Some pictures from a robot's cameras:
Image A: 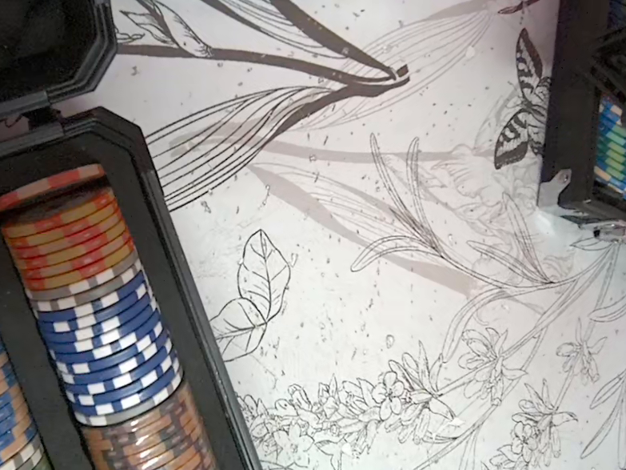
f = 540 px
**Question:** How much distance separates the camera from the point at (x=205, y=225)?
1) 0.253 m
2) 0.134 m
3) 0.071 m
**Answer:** 1

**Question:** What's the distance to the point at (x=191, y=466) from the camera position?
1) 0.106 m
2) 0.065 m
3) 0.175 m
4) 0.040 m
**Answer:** 3

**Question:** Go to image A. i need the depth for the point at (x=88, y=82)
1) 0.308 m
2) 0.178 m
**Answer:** 2

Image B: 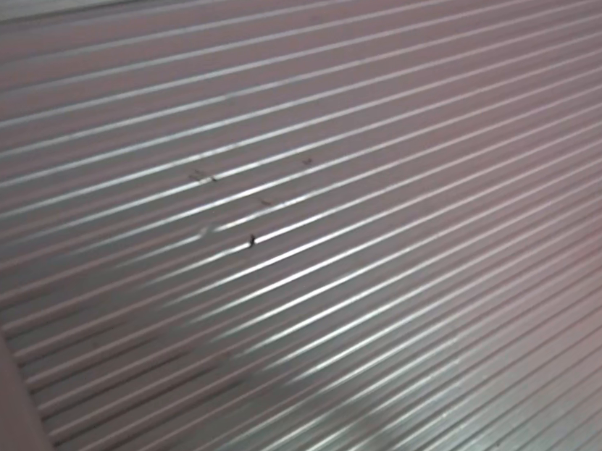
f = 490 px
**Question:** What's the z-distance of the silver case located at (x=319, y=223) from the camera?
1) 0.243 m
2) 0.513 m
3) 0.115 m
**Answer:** 3

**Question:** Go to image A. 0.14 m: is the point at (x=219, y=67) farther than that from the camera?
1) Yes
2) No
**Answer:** 1

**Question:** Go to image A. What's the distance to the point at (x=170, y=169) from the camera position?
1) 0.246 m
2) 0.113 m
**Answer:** 1

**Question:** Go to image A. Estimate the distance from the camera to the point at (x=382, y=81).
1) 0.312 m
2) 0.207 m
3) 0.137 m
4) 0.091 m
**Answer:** 1

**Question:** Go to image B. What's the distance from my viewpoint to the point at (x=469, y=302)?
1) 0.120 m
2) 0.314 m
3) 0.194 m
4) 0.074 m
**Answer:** 1

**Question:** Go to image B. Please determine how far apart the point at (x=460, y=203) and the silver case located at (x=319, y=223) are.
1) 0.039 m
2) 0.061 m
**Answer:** 1

